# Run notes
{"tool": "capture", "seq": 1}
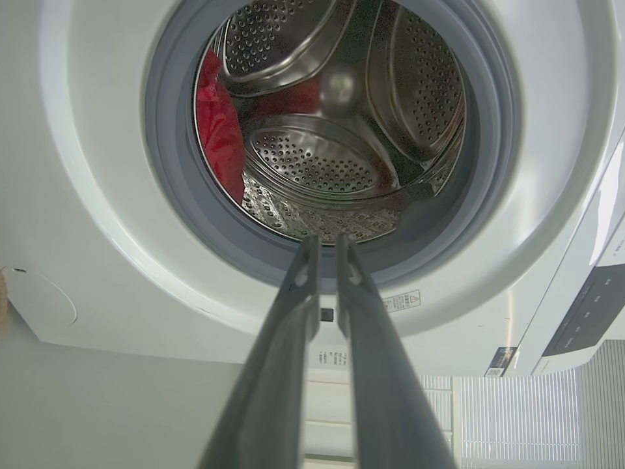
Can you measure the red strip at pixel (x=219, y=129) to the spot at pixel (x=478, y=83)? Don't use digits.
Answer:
three hundred eighty-six millimetres
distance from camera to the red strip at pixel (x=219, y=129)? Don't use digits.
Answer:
five hundred ten millimetres
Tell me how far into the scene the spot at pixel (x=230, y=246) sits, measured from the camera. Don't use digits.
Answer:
three hundred eighty-one millimetres
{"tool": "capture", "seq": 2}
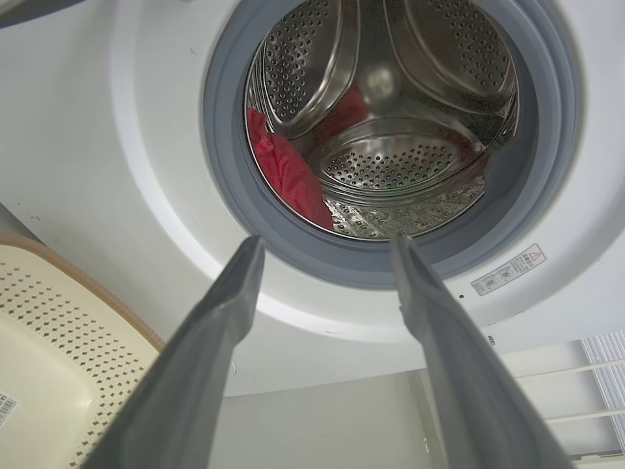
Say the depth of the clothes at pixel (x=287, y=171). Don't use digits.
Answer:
five hundred fifty-three millimetres
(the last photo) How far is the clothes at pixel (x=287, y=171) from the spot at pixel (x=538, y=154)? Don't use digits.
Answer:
three hundred seventy-seven millimetres
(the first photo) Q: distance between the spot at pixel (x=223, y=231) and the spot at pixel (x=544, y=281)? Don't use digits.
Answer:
three hundred sixty-six millimetres
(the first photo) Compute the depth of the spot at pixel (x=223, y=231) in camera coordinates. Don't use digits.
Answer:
three hundred eighty millimetres
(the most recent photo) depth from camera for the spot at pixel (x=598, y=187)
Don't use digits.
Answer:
two hundred seventy-two millimetres
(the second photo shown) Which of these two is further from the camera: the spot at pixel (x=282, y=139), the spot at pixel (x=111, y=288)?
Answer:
the spot at pixel (x=282, y=139)
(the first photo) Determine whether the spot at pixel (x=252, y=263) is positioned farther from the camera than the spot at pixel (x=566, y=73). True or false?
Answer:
true
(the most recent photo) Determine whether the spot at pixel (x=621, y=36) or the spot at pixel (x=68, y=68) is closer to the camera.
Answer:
the spot at pixel (x=621, y=36)
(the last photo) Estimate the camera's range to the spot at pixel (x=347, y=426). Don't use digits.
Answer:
nine hundred eighty-one millimetres
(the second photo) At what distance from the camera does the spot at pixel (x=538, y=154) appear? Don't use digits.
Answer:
two hundred sixty-eight millimetres
